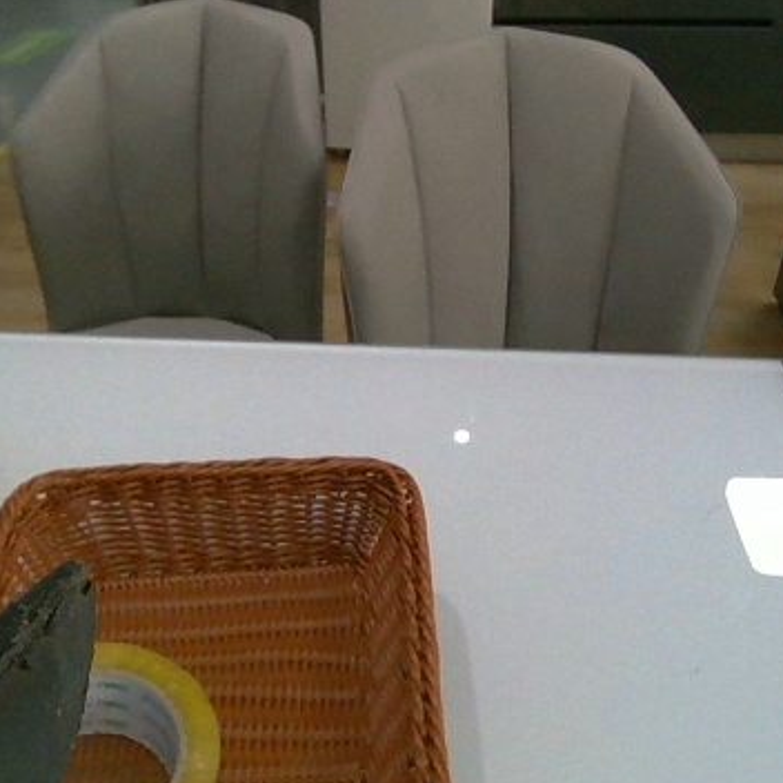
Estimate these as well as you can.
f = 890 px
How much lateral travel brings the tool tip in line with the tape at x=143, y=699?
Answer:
left: 12.4 cm
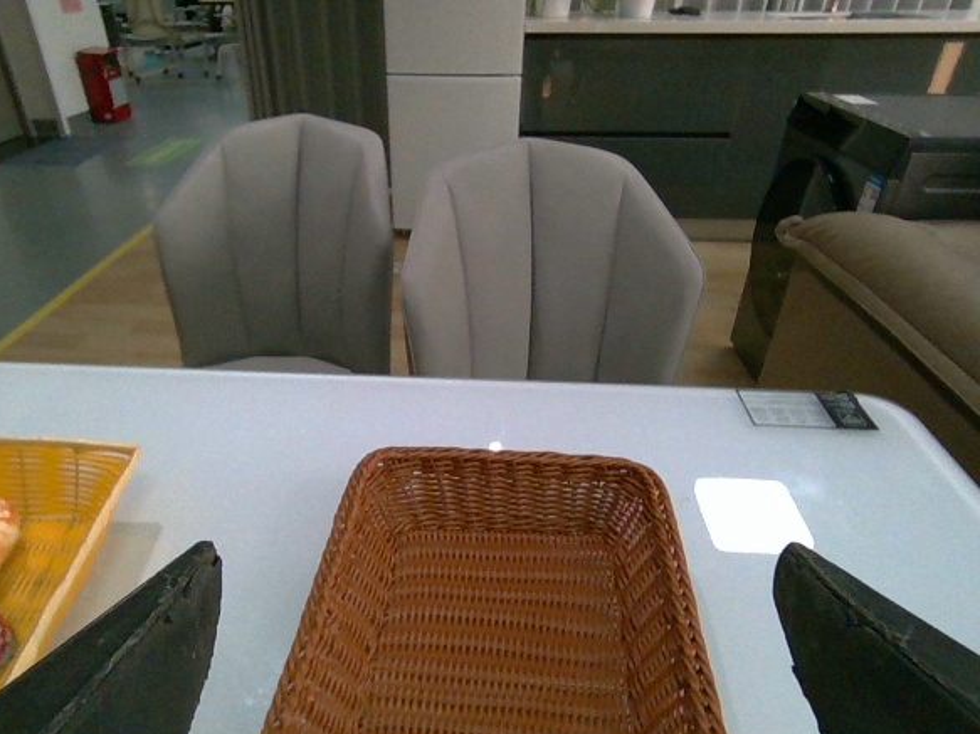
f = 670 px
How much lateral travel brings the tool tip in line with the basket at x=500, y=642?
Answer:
right: 3.2 cm
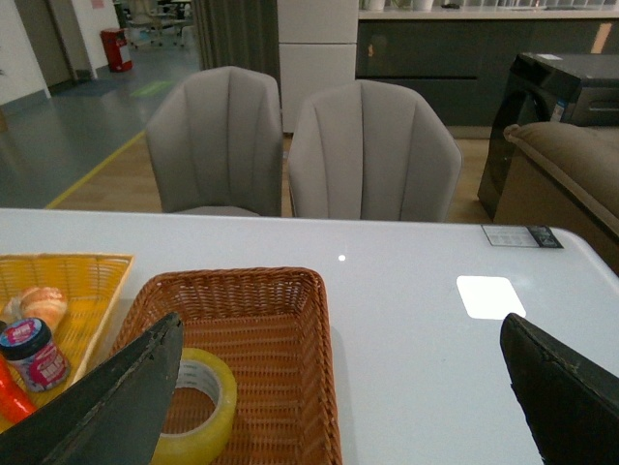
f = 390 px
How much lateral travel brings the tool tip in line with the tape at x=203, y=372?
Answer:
left: 12.4 cm
